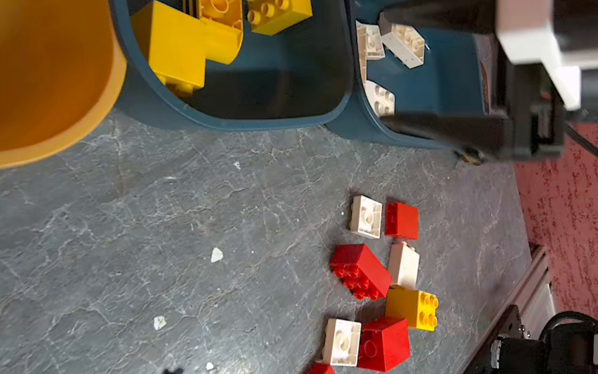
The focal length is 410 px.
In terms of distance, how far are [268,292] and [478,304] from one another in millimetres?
356

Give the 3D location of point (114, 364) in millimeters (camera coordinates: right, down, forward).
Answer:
(-93, 87, 253)

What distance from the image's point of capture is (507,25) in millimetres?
151

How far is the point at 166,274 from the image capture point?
0.28 metres

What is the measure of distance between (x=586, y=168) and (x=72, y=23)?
2.552 ft

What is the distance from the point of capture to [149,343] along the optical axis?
26.5 cm

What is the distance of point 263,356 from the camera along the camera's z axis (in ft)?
1.03

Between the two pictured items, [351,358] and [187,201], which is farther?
[351,358]

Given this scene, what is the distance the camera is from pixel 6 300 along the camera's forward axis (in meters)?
0.23

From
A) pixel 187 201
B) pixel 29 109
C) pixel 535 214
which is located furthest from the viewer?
pixel 535 214

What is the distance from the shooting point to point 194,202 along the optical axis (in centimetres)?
29.0

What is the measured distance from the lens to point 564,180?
0.70 m

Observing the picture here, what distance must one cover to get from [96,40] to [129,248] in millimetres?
110

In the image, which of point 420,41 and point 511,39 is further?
point 420,41

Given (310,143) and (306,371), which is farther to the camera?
(310,143)

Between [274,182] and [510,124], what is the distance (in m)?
0.18

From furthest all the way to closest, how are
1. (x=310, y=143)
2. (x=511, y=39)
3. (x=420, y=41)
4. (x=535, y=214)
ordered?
(x=535, y=214) → (x=420, y=41) → (x=310, y=143) → (x=511, y=39)

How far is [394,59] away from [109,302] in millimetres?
347

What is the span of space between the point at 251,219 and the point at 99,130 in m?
0.11

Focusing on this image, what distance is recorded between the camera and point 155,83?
0.20 metres

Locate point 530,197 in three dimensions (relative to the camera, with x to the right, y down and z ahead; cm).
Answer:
(46.3, 2.1, 75.3)

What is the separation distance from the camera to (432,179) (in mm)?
495

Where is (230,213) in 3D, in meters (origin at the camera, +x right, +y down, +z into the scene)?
(-0.044, 0.016, 0.306)
